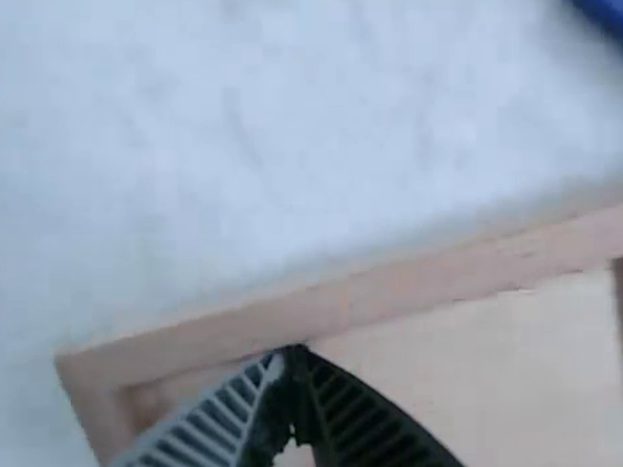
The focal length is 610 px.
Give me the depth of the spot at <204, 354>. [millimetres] 117
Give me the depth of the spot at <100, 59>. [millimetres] 103
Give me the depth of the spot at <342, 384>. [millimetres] 112
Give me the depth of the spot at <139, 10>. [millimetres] 99
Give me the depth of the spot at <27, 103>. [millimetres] 106
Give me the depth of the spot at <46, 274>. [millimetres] 117
